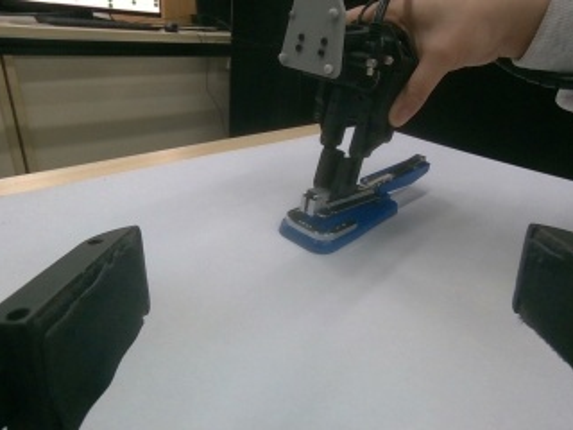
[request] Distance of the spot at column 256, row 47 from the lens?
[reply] I'd say 130.8 cm.
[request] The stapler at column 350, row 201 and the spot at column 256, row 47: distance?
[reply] Close to 110.8 cm.
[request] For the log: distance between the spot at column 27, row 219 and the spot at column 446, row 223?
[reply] Around 38.9 cm.
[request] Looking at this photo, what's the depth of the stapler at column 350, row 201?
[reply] Maybe 36.0 cm.
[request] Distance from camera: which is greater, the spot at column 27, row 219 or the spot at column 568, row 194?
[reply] The spot at column 568, row 194, it's more distant.
